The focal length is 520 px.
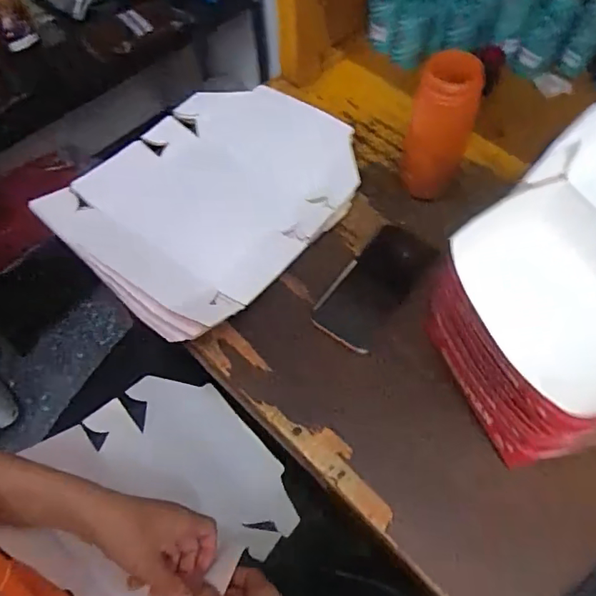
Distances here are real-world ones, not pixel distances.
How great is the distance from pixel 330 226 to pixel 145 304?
24.2cm

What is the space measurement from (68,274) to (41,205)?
2.881 ft

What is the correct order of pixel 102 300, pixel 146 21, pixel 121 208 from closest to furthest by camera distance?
pixel 121 208, pixel 146 21, pixel 102 300

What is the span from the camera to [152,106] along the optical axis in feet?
4.268

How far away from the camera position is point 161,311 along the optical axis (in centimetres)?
55.6

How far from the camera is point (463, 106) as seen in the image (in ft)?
1.813

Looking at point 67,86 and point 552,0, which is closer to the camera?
point 552,0

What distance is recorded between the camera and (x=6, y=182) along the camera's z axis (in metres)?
1.307

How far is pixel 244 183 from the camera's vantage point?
2.262 feet

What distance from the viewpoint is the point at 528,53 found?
768 mm

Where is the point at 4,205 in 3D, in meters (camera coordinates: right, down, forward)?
(-0.762, -0.241, 1.350)

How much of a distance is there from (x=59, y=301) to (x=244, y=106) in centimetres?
98.8

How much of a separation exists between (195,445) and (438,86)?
54.1 centimetres

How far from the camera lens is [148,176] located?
69.5 centimetres

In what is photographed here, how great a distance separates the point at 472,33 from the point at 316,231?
0.441m

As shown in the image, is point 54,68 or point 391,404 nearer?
point 391,404

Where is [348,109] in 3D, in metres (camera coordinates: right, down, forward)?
(0.074, -0.278, 0.768)

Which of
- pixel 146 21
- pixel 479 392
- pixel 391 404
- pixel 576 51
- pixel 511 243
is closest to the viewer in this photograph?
pixel 511 243

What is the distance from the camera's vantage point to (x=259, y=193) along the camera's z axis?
67.6 centimetres

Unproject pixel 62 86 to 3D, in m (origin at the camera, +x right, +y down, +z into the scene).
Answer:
(-0.581, -0.521, 1.283)

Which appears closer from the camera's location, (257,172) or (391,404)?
(391,404)

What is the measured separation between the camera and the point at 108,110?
127.2cm

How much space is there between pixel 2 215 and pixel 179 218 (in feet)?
3.084
